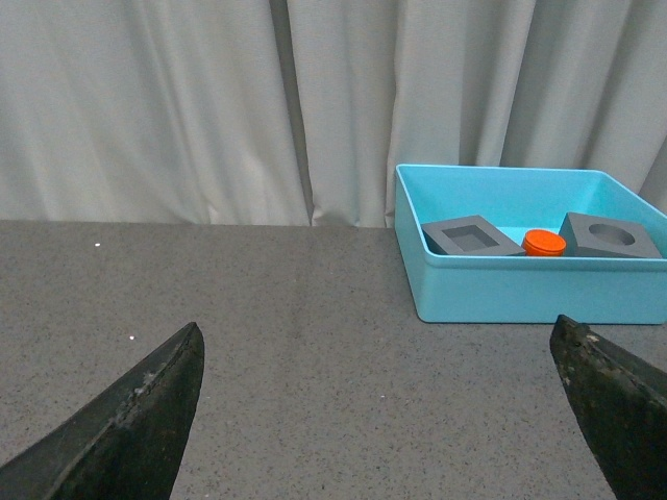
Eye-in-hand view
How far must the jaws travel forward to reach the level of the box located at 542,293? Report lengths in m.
~0.293 m
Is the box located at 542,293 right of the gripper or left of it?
Right
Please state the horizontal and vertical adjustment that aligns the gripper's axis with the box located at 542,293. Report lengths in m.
Right: 0.220 m, down: 0.195 m
